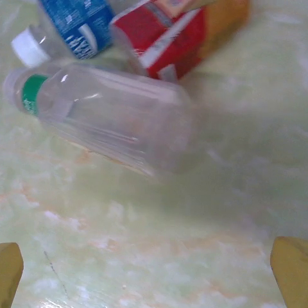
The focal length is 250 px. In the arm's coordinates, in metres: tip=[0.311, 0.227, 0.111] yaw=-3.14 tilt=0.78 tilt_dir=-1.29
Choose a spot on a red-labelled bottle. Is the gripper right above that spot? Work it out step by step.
Red-labelled bottle: pixel (169, 38)
Where the gripper would land: (180, 242)
Gap right in the picture ≈ 0.009 m (as if seen from straight overhead; perspective puts the point's pixel left of the landing spot)
Gap up in the picture ≈ 0.129 m
Picture right, in the arm's axes = (cos(yaw), sin(yaw)) = (cos(-3.14), sin(-3.14)) = (-1.000, -0.002)
Picture up, in the arm's axes = (-sin(yaw), cos(yaw)) = (0.002, -1.000)
Move = gap right × picture right + gap up × picture up = 0.009 × (-1.000, -0.002) + 0.129 × (0.002, -1.000) = (-0.009, -0.129) m
Goal = tip + move = (0.311, 0.227) + (-0.009, -0.129) = (0.302, 0.098) m
Distance to move = √((-0.009)² + (-0.129)²) = 0.129 m
Lined up (within 0.02 m)? 0.129 ≥ 0.02, so no
